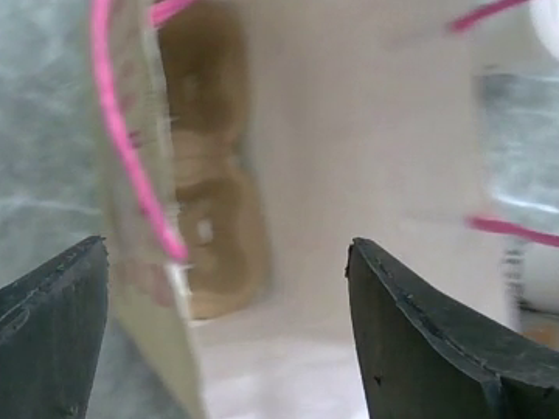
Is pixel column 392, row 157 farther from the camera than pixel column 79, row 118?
no
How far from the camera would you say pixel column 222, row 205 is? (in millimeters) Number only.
426
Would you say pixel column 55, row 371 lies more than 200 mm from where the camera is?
no
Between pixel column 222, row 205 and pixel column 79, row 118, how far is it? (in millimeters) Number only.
119
